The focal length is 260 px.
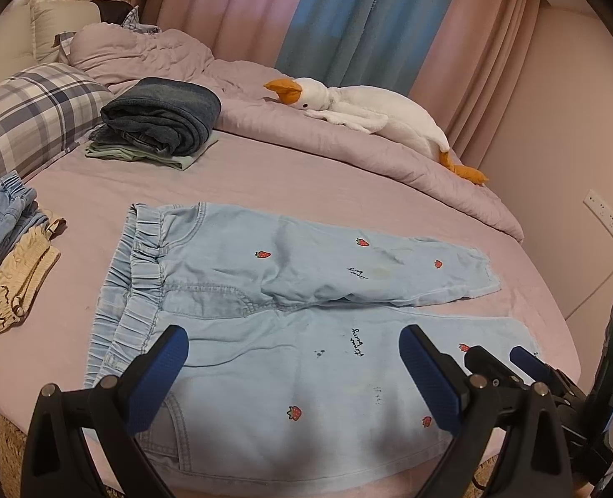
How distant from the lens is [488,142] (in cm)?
132.4

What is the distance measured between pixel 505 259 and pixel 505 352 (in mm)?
414

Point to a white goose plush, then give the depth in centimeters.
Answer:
[372,112], 74.4 centimeters

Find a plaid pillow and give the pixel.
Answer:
(18, 112)

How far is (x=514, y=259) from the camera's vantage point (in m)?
0.637

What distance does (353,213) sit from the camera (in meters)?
0.466

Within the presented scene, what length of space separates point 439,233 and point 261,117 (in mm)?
507

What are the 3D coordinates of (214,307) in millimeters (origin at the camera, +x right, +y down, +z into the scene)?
(-85, 54, 222)

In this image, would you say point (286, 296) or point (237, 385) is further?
point (286, 296)

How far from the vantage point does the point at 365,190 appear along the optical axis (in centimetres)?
56.6

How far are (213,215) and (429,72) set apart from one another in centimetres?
156.2

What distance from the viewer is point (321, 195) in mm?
475

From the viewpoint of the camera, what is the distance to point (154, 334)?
0.585ft

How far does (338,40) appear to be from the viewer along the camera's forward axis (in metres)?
1.022

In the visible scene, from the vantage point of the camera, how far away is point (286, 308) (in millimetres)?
252

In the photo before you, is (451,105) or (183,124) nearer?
(183,124)

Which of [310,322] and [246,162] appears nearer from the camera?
[310,322]

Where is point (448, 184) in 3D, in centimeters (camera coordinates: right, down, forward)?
(45.3, -20.5, 70.6)

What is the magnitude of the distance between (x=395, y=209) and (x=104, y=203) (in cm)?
55.8
